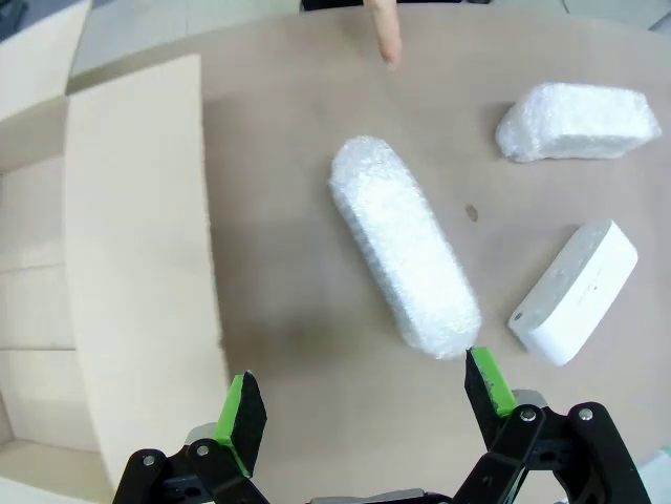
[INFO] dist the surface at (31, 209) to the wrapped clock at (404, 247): 0.41 meters.
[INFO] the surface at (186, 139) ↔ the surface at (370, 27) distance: 0.24 meters.
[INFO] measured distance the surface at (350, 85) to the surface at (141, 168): 0.21 meters.
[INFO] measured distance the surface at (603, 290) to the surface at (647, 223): 0.17 meters.
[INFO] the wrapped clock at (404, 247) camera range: 0.26 meters.
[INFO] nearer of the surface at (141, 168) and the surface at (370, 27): The surface at (141, 168).
